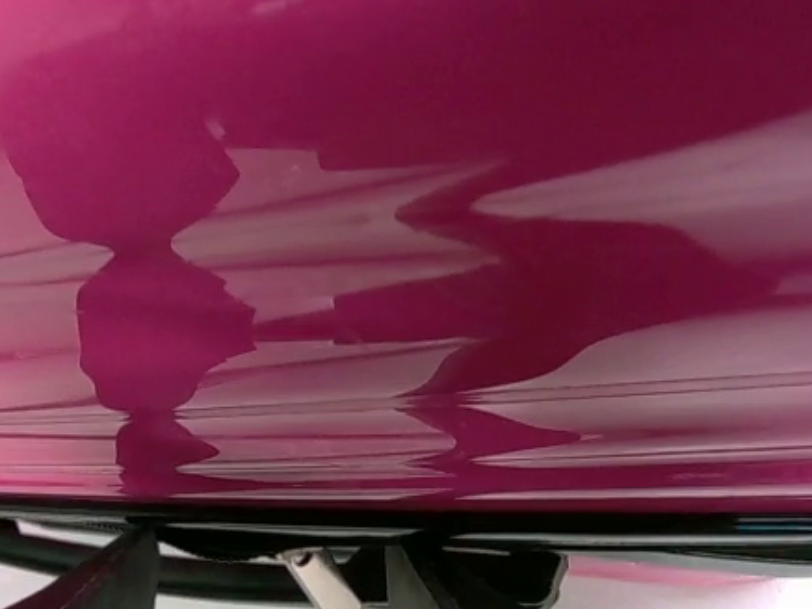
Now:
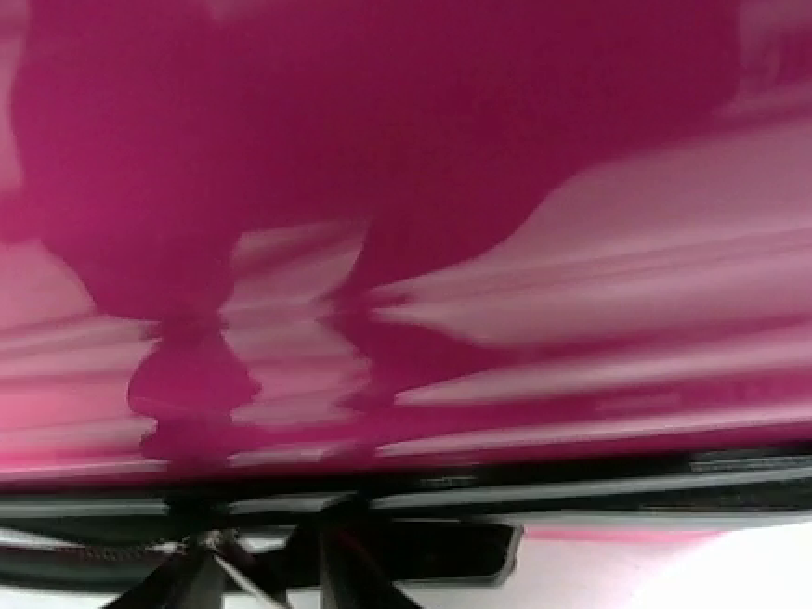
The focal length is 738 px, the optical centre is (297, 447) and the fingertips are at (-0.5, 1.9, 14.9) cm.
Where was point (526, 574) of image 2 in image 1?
[569, 605]
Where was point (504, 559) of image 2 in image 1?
[549, 590]
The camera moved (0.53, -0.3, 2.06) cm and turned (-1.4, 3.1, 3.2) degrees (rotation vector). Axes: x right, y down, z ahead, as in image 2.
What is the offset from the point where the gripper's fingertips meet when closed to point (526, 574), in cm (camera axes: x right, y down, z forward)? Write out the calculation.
Same point in image 1: (569, 605)
Lens distortion: small
Without the rotation = (569, 605) rotated by (1.4, -3.1, -3.2) degrees = (531, 570)
Shift in x = 531 − 526 = 5 px, too small to triangulate
Estimated depth ≈ 21.6 cm
Right of the camera = (x − centre x) × depth / focal length = (526 − 297) × 21.6 / 738 = 6.7 cm
Down from the camera = (y − centre y) × depth / focal length = (574 − 447) × 21.6 / 738 = 3.7 cm
Offset = (right, down, depth) − fingertips = (6.7, 3.7, 21.6) − (-0.5, 1.9, 14.9) = (7.2, 1.8, 6.7) cm
Between the fingers? no
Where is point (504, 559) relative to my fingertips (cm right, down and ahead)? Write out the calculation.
Same point in image 1: (549, 590)
Lens distortion: small
Without the rotation = (549, 590) rotated by (1.4, -3.1, -3.2) degrees = (511, 556)
Shift in x = 511 − 504 = 7 px, too small to triangulate
Estimated depth ≈ 14.8 cm
Right of the camera = (x − centre x) × depth / focal length = (504 − 297) × 14.8 / 738 = 4.2 cm
Down from the camera = (y − centre y) × depth / focal length = (559 − 447) × 14.8 / 738 = 2.2 cm
Offset = (right, down, depth) − fingertips = (4.2, 2.2, 14.8) − (-0.5, 1.9, 14.9) = (4.7, 0.3, -0.1) cm
Between the fingers? maybe
